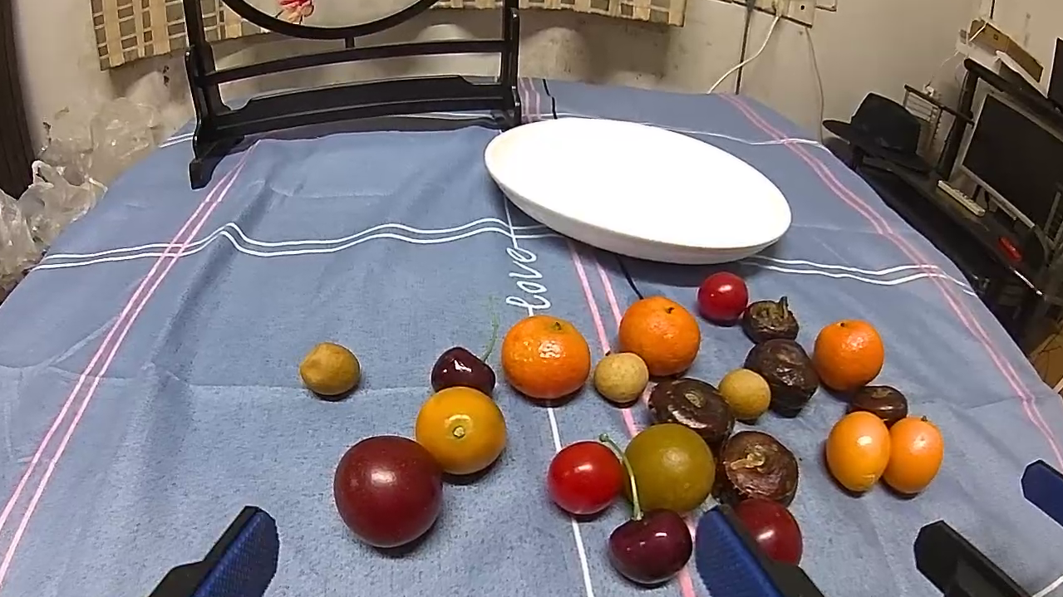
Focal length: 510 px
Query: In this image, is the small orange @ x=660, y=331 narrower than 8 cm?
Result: Yes.
